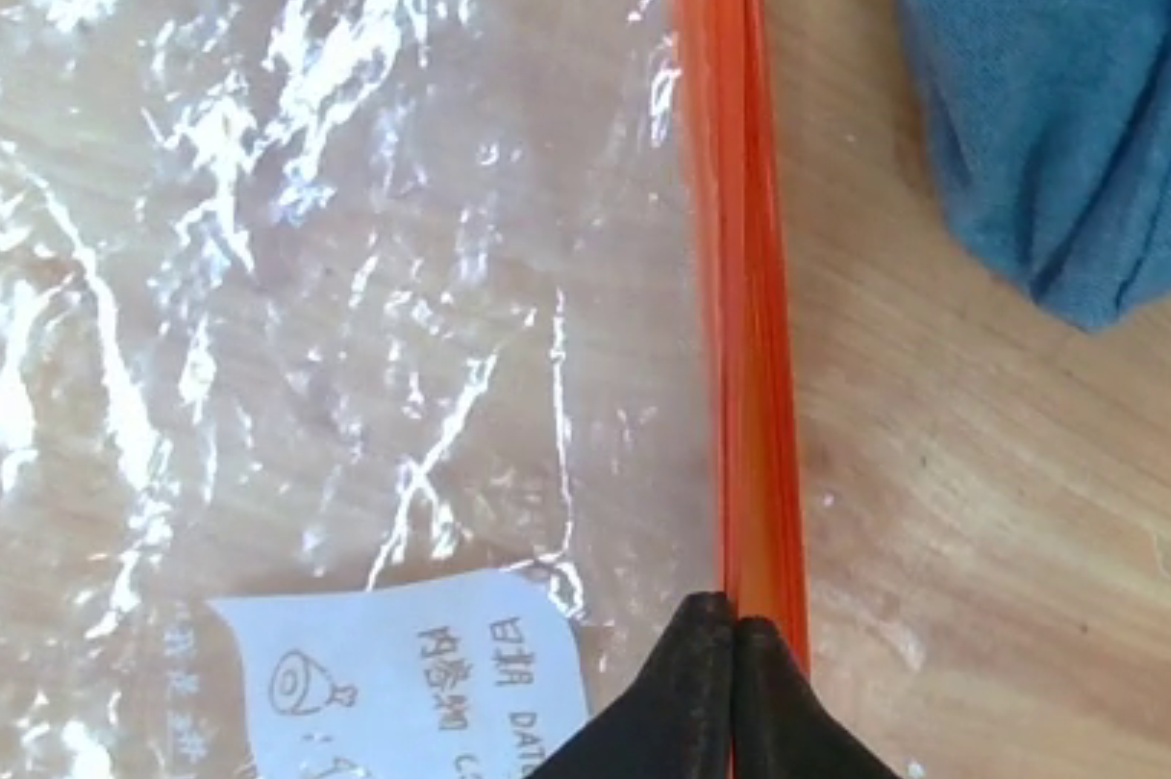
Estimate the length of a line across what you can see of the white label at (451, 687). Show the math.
Actual size ~ 5.5 cm
Edge pixels: (245, 713), (580, 672)
Size in the image = sqrt((580 - 245)**2 + (713 - 672)**2) = 337 px
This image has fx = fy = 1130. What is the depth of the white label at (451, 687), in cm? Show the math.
Depth = focal length * actual size / size in the image = 1130 * 5.5 / 337 = 18.4 cm
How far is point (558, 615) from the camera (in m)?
0.184
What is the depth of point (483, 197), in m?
0.167
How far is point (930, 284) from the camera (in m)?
0.175
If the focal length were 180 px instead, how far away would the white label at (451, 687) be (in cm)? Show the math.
Depth = focal length * actual size / size in the image = 180 * 5.5 / 337 = 2.9 cm
